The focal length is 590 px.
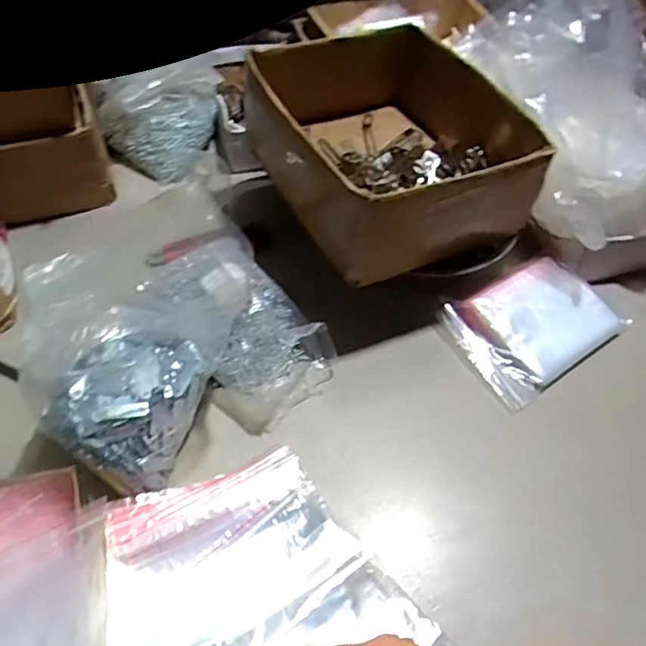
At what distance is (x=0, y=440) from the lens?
23.16 inches

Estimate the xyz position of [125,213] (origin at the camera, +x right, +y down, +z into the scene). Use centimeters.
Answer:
(-26.9, -14.9, 79.8)

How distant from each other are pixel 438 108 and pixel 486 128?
0.077 meters

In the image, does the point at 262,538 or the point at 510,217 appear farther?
the point at 510,217

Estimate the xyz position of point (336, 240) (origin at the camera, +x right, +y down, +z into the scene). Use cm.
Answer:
(1.4, -8.7, 62.1)

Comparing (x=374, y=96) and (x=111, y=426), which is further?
(x=374, y=96)

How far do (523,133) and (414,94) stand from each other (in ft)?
0.640

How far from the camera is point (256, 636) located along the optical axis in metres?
0.469

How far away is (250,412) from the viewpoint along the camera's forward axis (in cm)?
61.4

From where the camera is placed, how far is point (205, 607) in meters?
0.478

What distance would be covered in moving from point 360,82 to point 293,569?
0.629 meters

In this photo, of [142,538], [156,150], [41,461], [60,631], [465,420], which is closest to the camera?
[60,631]

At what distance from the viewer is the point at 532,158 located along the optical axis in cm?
61.0

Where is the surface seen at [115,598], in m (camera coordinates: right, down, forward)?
(-0.170, 0.225, 0.479)

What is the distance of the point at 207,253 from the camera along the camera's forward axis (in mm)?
672

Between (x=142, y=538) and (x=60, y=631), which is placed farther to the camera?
(x=142, y=538)

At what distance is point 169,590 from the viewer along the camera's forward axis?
0.486 meters

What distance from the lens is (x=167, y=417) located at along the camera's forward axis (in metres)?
0.541

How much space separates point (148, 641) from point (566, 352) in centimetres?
51.5

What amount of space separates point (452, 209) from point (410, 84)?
0.909 feet

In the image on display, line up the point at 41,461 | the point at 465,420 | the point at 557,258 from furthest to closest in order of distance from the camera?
the point at 557,258
the point at 465,420
the point at 41,461

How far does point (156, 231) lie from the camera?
2.620ft

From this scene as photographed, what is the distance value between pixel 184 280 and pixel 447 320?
1.001 ft
